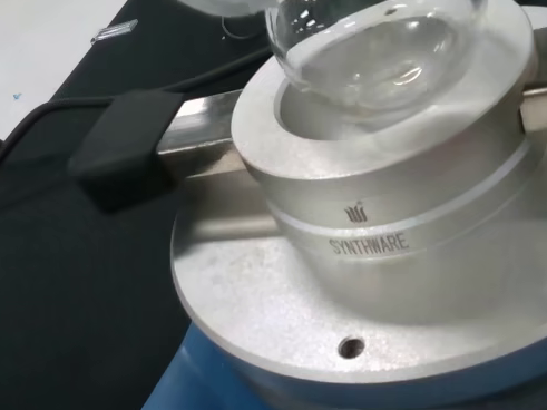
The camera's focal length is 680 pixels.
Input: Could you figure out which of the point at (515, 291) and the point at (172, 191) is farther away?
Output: point at (172, 191)
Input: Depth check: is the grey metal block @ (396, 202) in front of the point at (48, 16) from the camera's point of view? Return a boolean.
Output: True
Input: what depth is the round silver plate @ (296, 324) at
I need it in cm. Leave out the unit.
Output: 15.9
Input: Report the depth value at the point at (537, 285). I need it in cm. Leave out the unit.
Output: 13.9
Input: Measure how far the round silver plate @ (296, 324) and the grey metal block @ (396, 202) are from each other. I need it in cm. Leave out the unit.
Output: 3.7
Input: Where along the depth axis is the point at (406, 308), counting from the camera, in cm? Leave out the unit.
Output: 14.9
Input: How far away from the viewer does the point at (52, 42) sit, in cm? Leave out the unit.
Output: 312.2
